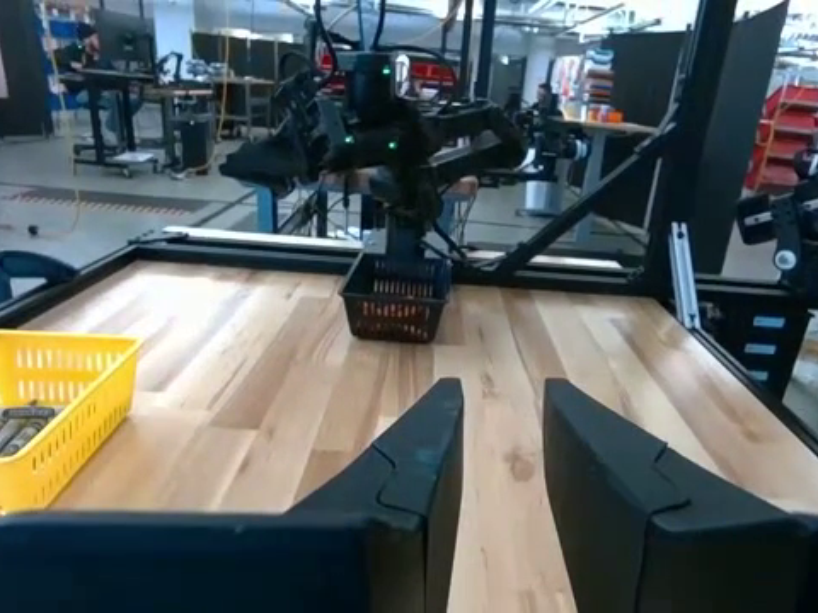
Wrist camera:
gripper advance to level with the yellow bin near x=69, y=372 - 27.5cm.
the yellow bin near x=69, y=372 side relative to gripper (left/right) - Left.
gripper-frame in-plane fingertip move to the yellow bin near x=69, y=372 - Left by 30.4cm, down by 12.9cm.
